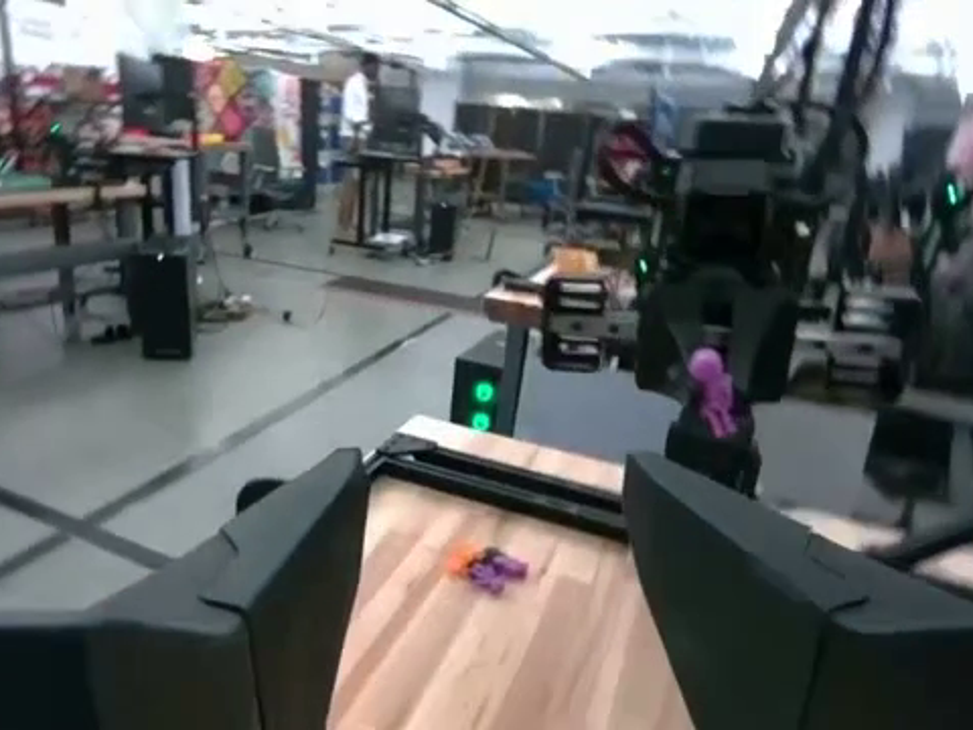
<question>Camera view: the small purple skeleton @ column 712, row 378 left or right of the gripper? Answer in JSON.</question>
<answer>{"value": "right"}</answer>
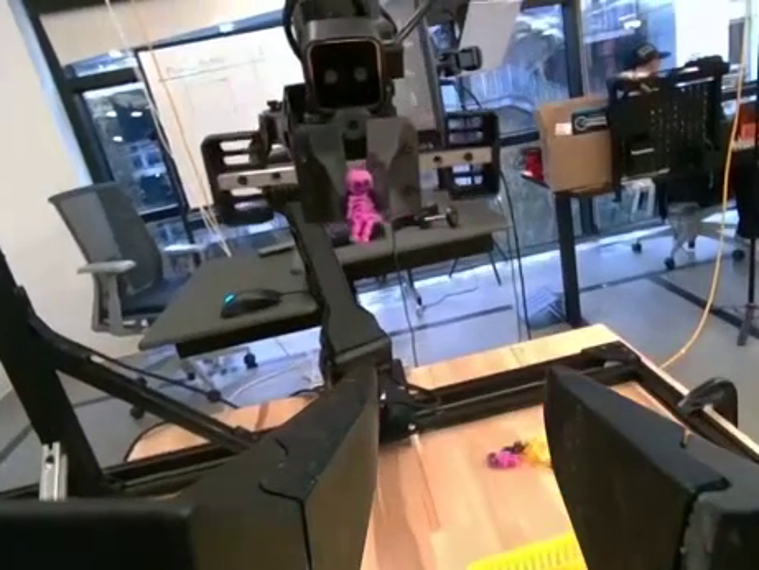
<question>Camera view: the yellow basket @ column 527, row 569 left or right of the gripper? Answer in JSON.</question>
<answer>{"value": "right"}</answer>
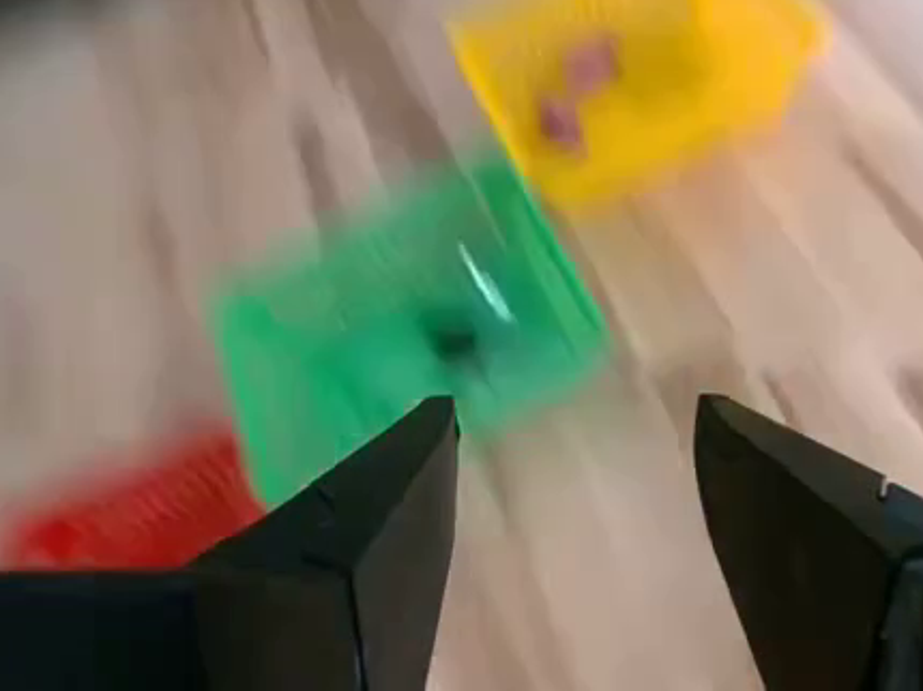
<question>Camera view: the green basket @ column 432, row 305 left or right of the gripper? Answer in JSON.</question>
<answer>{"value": "left"}</answer>
